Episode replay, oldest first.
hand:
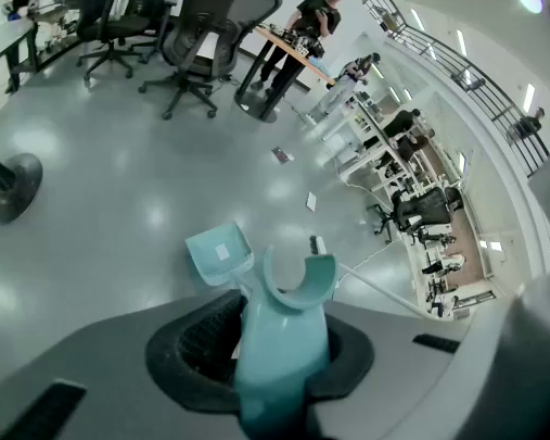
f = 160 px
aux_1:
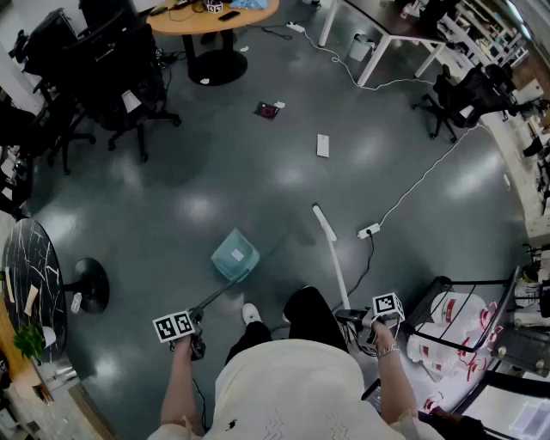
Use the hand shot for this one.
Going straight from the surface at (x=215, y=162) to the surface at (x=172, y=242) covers 62.0 cm.
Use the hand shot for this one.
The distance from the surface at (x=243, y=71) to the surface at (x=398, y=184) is 367.7 cm.
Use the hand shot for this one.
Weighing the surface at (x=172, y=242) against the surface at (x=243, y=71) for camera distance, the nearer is the surface at (x=172, y=242).
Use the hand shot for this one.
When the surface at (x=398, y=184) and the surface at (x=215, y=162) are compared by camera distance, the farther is the surface at (x=398, y=184).
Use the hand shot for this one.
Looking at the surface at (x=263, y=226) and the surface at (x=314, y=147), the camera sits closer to the surface at (x=263, y=226).
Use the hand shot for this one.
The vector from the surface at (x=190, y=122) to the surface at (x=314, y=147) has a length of 156.8 cm.
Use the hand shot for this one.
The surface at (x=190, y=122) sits 104.3 cm from the camera.
